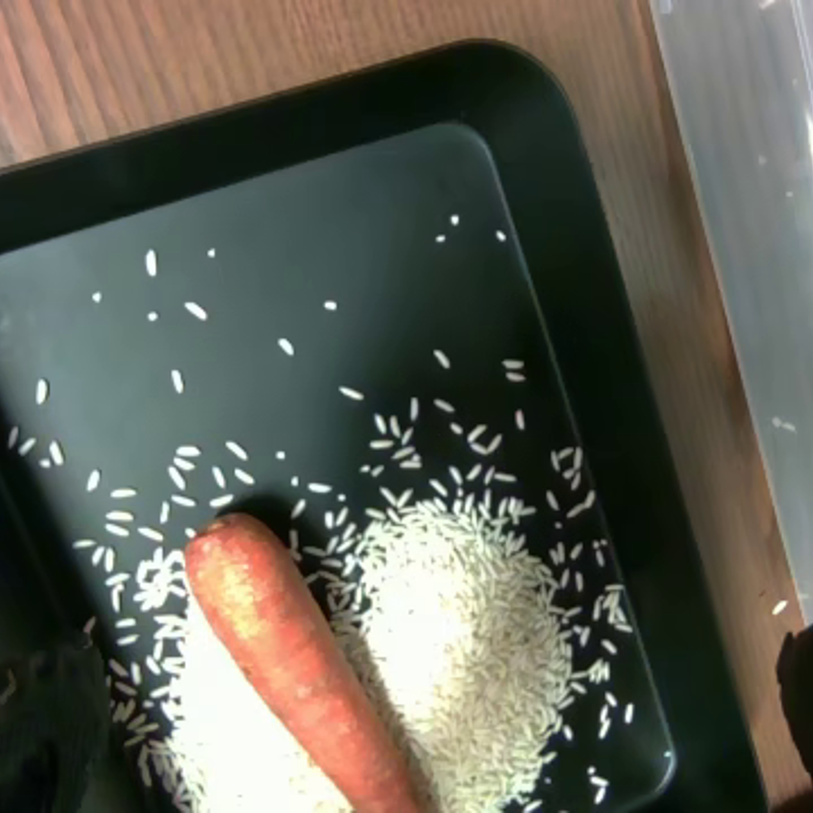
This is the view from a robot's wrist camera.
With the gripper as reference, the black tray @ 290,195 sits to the left.
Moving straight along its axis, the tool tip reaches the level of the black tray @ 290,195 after 149 mm.
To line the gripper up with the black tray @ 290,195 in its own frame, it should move 43 mm to the left and 34 mm up.
